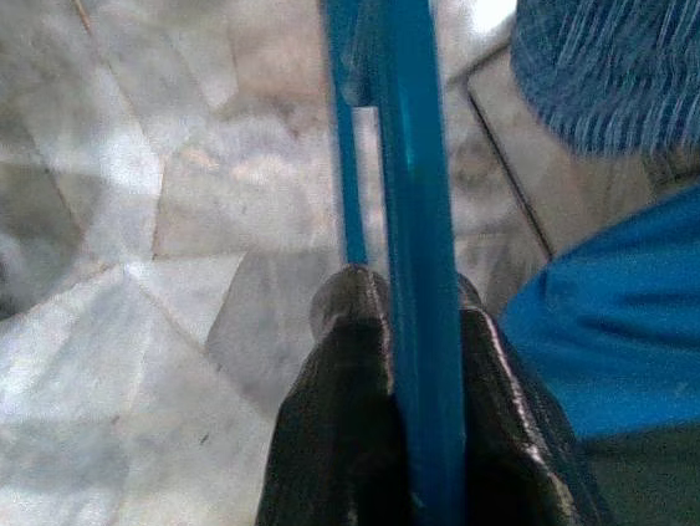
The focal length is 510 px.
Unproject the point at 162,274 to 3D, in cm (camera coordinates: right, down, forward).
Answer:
(-27.5, 1.7, 74.3)

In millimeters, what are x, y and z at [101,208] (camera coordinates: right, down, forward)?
(-352, -77, 720)

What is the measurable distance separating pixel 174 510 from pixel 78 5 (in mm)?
749

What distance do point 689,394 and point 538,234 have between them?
0.63m

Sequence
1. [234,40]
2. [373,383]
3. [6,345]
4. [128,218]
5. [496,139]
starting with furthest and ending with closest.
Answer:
[496,139]
[234,40]
[128,218]
[6,345]
[373,383]

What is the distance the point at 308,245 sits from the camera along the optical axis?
874 mm

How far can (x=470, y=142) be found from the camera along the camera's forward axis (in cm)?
114.4

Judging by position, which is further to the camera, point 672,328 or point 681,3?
point 672,328

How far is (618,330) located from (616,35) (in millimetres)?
397

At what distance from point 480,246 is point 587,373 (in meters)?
0.42

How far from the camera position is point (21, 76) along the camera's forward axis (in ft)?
2.30

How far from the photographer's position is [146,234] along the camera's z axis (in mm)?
742

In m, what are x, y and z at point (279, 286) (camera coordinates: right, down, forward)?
(-0.116, 0.039, 0.831)

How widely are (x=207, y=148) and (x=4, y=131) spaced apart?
0.27 meters

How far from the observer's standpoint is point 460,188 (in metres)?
1.10

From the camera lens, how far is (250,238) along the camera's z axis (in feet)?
2.70

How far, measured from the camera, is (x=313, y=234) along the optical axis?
2.896 feet

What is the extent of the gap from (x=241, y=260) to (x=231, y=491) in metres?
0.35

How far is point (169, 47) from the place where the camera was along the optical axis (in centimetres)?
82.0

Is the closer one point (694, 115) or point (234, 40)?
point (694, 115)

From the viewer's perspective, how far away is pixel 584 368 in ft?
2.40

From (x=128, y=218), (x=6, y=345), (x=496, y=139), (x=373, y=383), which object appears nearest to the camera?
(x=373, y=383)

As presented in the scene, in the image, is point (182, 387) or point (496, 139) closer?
point (182, 387)
